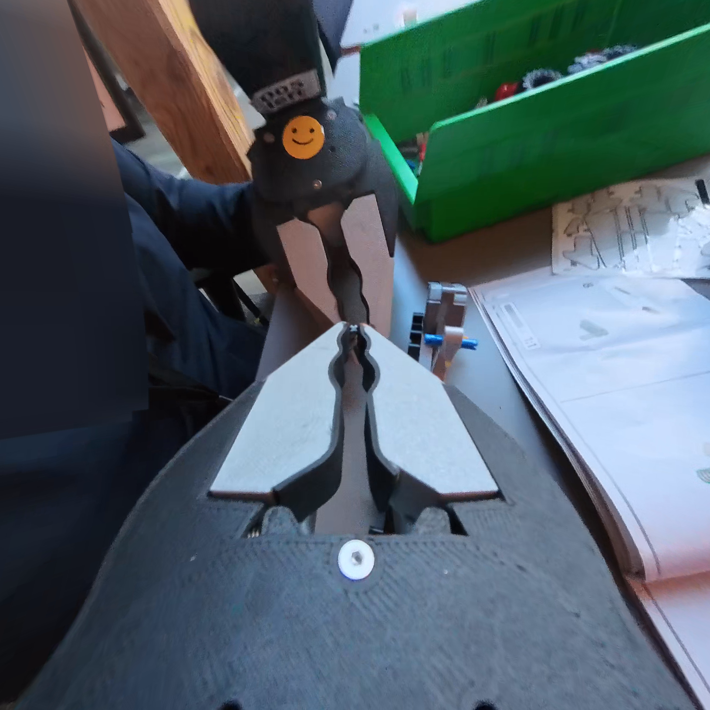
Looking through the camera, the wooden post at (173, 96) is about 75.0 centimetres away.
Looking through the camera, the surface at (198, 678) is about 3.8 centimetres away.
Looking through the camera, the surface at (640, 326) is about 19.1 centimetres away.
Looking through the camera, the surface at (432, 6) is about 63.5 centimetres away.
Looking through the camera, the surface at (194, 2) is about 10.2 centimetres away.
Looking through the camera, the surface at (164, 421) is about 24.7 centimetres away.
